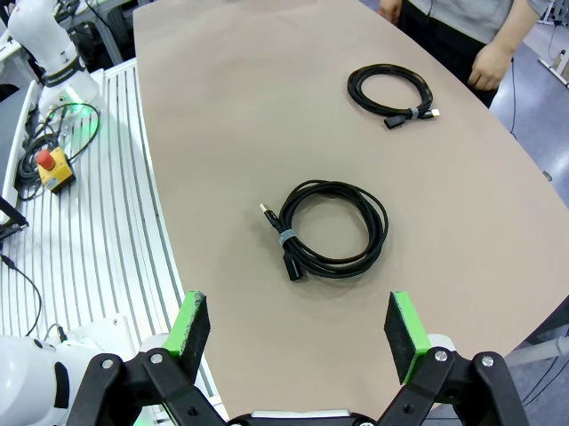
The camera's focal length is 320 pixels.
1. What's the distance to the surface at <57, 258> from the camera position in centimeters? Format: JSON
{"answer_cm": 55.6}
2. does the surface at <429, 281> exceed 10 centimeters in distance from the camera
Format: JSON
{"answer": true}
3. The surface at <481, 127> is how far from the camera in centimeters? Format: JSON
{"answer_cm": 47.8}
